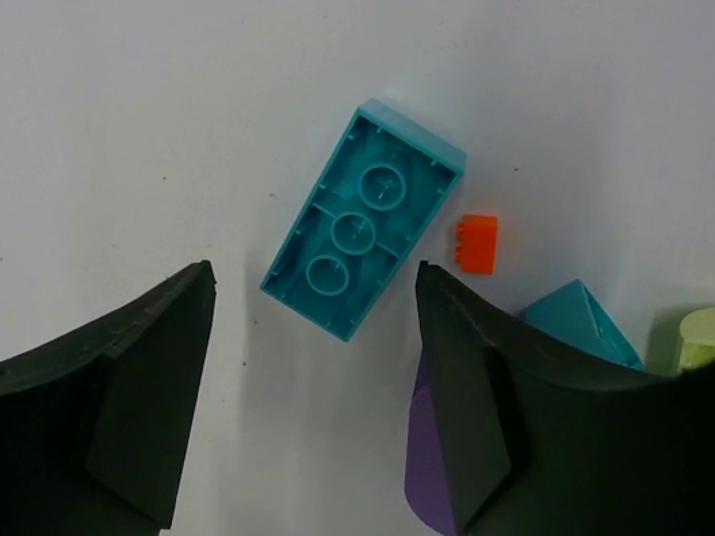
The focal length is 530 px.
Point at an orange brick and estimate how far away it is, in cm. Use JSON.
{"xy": [475, 229], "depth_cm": 15.4}
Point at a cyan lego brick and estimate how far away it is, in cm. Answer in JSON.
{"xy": [392, 172], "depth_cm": 14.0}
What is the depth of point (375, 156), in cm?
13.8
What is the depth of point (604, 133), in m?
0.141
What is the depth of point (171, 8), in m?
0.161
